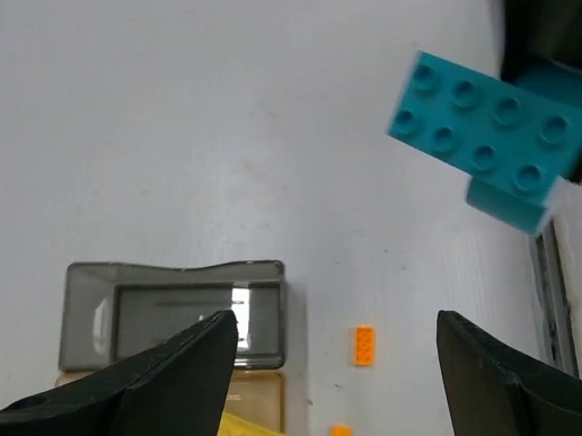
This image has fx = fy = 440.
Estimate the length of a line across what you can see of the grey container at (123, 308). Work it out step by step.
True size ≈ 16.4 cm
Edges: (64, 317), (285, 314)
Size in pixels = sqrt((285 - 64)^2 + (317 - 314)^2) = 221 px
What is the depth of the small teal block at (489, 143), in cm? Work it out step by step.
True size ≈ 6.4 cm
Edges: (397, 106), (564, 174)
Size in pixels = sqrt((564 - 397)^2 + (174 - 106)^2) = 180 px
Depth = focal length * true size / size in pixels = 440 * 6.4 / 180 = 15.6 cm
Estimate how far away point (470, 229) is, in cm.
41.3
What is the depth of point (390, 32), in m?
0.449
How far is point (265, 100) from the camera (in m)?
0.427
